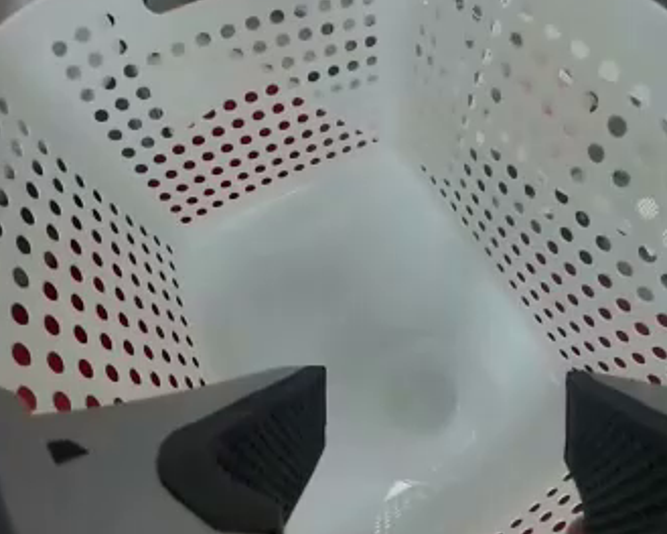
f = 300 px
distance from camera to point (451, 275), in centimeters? Its depth is about 24 cm.
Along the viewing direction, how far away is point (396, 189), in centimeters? 27 cm.
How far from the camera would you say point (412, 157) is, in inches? 10 in.
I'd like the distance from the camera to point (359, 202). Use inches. I'd estimate 11 in.
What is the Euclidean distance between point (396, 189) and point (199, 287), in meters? I'd say 0.19 m.
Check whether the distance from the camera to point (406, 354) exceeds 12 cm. Yes
